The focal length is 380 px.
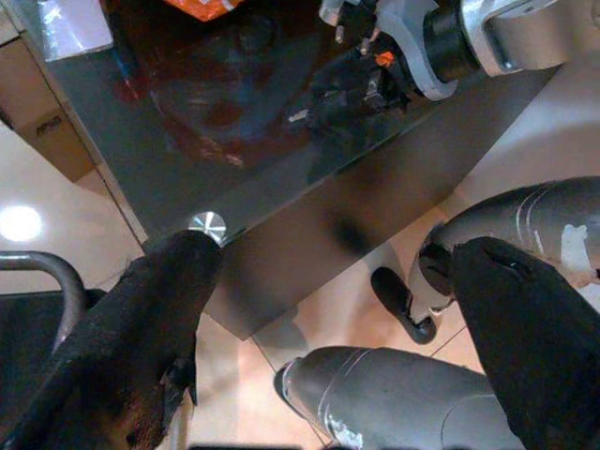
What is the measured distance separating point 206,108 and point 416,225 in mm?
653

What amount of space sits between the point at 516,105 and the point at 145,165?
20.07 inches

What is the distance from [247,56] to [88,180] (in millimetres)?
743

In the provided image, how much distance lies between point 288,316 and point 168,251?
72.9 centimetres

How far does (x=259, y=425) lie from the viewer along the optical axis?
0.702 metres

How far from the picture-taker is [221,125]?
314mm

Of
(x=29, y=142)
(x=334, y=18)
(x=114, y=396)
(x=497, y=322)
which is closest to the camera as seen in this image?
(x=114, y=396)

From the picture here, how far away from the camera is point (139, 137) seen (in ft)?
1.011

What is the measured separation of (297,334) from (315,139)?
1.820ft

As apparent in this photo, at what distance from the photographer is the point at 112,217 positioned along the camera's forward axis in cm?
87.5

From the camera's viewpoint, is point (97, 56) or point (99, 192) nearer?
point (97, 56)

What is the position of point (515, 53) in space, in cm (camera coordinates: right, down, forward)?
(11.8, -9.7, 20.7)

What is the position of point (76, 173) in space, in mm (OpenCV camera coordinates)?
(-579, -132, 932)

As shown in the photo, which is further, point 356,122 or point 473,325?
point 356,122

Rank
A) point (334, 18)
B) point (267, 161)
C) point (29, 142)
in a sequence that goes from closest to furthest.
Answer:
point (334, 18) < point (267, 161) < point (29, 142)

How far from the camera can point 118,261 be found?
83.8cm

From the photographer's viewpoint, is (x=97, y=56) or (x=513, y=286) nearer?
(x=513, y=286)

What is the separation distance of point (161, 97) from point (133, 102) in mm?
24

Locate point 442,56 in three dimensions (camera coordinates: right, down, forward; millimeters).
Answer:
(85, -106, 231)

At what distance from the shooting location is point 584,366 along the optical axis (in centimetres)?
6.2

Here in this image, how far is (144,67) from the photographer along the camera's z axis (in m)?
0.335

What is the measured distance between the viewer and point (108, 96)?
32.2cm

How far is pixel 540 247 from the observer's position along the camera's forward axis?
34.7 cm
